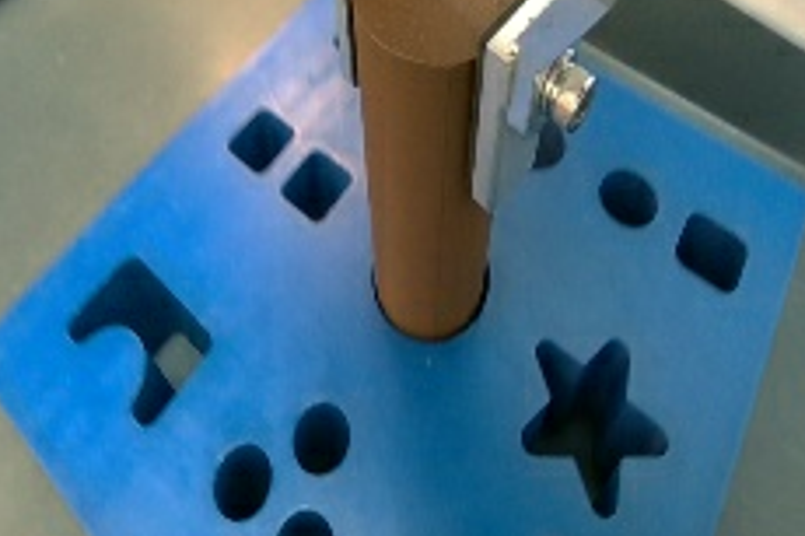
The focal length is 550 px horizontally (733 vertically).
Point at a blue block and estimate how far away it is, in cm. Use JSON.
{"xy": [558, 467], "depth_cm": 16.9}
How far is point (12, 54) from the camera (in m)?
0.346
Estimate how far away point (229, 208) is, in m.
0.218
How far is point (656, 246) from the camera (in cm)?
20.3
